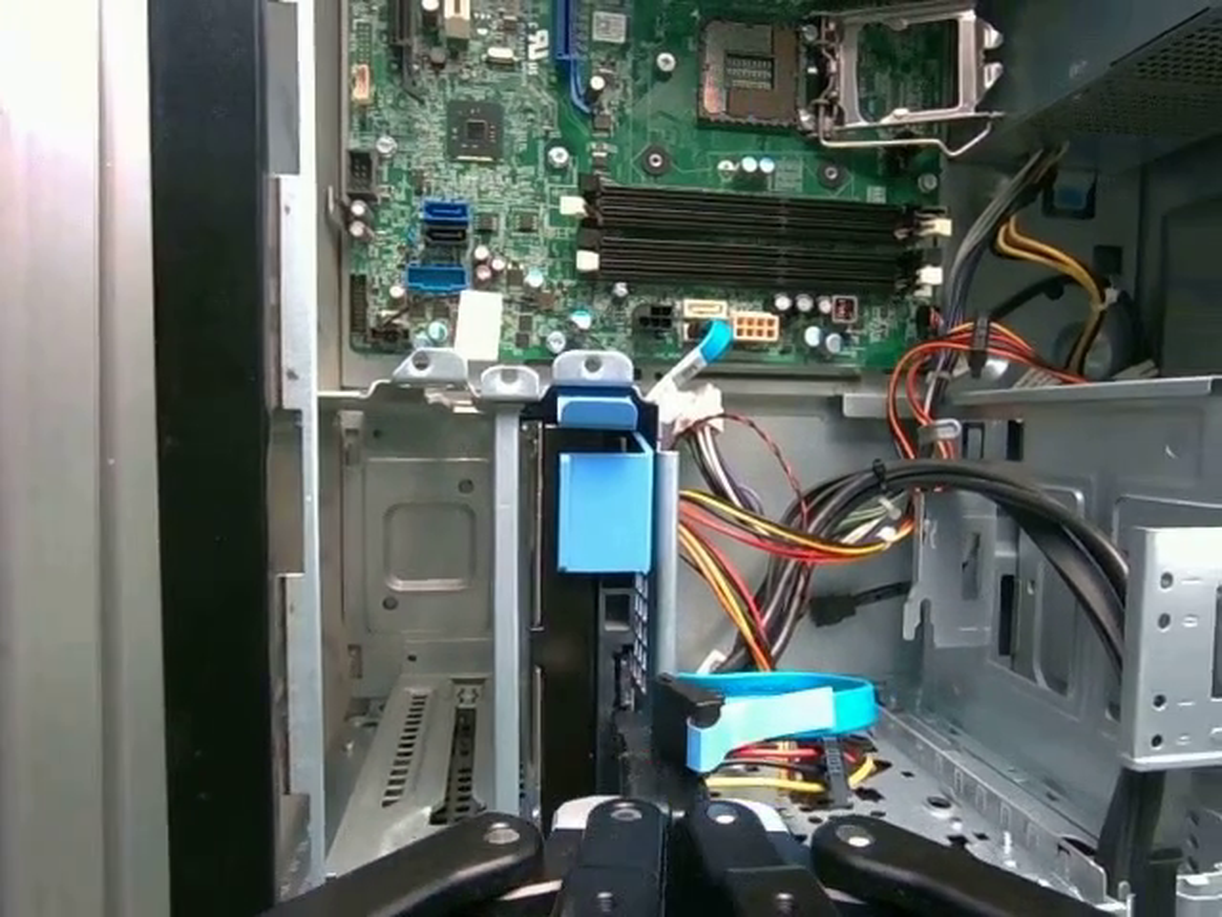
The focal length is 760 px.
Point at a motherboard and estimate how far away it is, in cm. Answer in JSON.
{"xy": [583, 172], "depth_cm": 28.1}
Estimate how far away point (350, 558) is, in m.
0.307
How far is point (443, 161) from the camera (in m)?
0.292
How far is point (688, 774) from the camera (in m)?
0.141
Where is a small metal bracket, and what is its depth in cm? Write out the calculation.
Location: (1169, 711)
Endpoints: (1171, 530), (1171, 767)
Size in pixels = 767 - 530 = 237 px
True size ≈ 6.0 cm
Distance from the camera = focal length * true size / size in pixels = 760 * 6.0 / 237 = 19.2 cm
